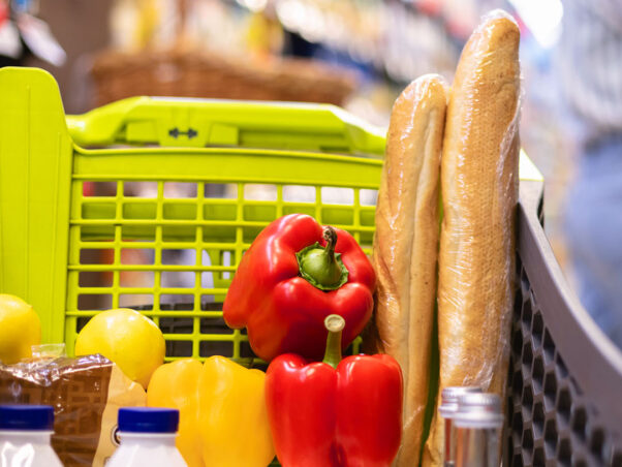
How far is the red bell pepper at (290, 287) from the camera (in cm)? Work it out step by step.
Edges: (227, 290), (375, 290)
Actual span ≈ 16.4 cm
Span in the image = 375 - 227 = 148 px
Focal length ≈ 950 px
Distance from the camera = focal length * actual span / span in the image = 950 * 16.4 / 148 = 105.3 cm
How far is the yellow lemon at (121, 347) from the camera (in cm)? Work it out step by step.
Edges: (84, 325), (163, 362)
Actual span ≈ 9.5 cm
Span in the image = sqrt((163 - 84)^2 + (362 - 325)^2) = 87 px
Distance from the camera = focal length * actual span / span in the image = 950 * 9.5 / 87 = 103.7 cm
